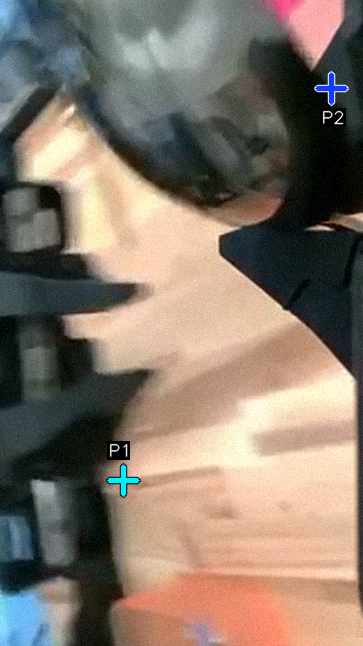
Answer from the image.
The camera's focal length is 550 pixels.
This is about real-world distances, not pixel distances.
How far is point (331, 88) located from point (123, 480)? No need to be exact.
Around 53 cm, point to point.
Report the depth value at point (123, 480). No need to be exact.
Around 55 cm.
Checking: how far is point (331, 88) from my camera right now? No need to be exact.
About 6 cm.
